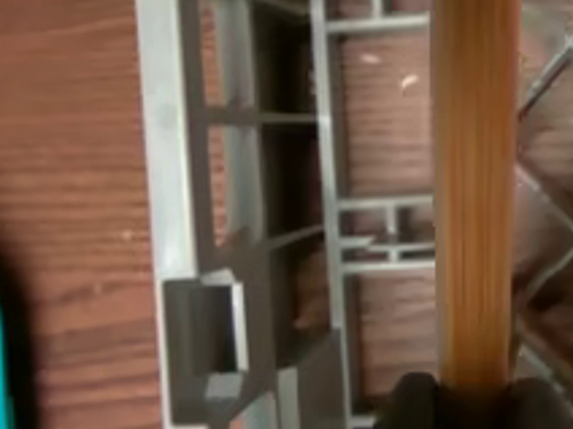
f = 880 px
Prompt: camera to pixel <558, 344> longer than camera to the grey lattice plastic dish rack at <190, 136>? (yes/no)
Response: Yes.

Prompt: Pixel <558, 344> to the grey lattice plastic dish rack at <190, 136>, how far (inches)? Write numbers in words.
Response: Five inches.

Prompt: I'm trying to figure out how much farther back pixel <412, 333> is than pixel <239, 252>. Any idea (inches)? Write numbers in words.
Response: Two inches.

